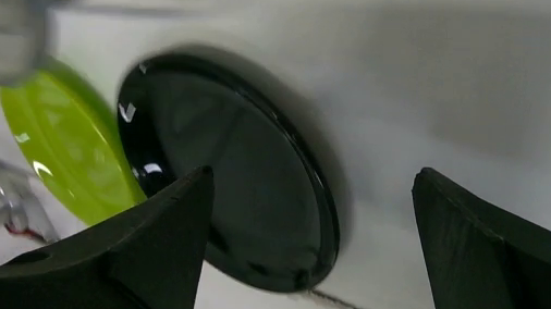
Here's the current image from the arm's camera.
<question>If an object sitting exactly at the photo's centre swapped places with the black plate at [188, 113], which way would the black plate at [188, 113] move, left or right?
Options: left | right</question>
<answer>right</answer>
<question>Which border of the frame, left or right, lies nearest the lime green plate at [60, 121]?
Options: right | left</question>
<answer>left</answer>
